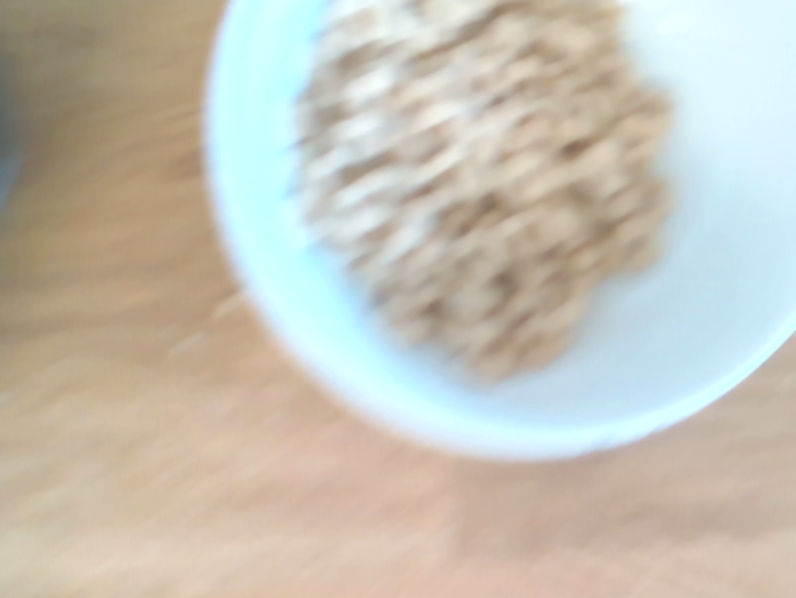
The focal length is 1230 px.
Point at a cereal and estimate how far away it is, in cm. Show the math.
Pixel: (480, 141)
Opposite edges: (339, 257), (621, 35)
Size in pixels = √((621 - 339)² + (257 - 35)²) = 359 px
Actual size ≈ 9.6 cm
Distance = focal length · actual size / size in pixels = 1230 · 9.6 / 359 = 32.9 cm
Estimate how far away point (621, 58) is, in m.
0.333
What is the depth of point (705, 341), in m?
0.299
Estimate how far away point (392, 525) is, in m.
0.316
